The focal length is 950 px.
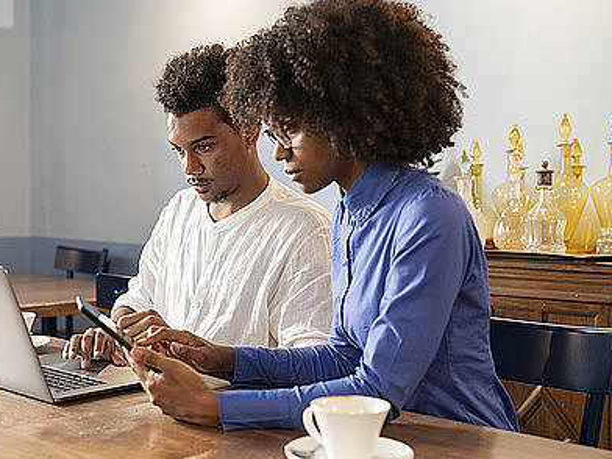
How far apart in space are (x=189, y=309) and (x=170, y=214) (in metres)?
0.30

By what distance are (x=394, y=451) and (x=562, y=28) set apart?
240cm

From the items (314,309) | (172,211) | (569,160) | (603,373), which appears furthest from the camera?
(569,160)

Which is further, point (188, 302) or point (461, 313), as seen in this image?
point (188, 302)

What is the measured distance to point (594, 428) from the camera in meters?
1.57

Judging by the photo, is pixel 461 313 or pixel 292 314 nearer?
pixel 461 313

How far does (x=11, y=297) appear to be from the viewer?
1492 mm

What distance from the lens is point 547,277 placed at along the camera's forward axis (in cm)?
273

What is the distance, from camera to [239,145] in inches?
81.8

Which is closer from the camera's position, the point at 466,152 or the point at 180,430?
the point at 180,430

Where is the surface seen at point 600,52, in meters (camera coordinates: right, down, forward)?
(0.95, -0.57, 3.13)

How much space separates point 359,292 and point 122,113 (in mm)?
3588

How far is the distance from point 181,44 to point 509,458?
3700 millimetres

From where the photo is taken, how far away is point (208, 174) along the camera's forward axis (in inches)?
81.5

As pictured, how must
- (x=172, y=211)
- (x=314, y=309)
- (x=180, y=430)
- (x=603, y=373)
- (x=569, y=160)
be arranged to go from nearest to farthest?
(x=180, y=430) → (x=603, y=373) → (x=314, y=309) → (x=172, y=211) → (x=569, y=160)

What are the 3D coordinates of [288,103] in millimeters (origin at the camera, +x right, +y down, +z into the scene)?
(-29, -200, 1510)

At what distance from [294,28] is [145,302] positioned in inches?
39.6

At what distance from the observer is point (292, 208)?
2063mm

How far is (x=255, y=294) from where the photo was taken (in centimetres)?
200

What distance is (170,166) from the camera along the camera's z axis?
15.1 ft

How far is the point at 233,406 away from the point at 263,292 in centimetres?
71

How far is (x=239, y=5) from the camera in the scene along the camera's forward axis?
429 centimetres

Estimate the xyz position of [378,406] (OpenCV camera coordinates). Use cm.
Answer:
(8, 21, 111)
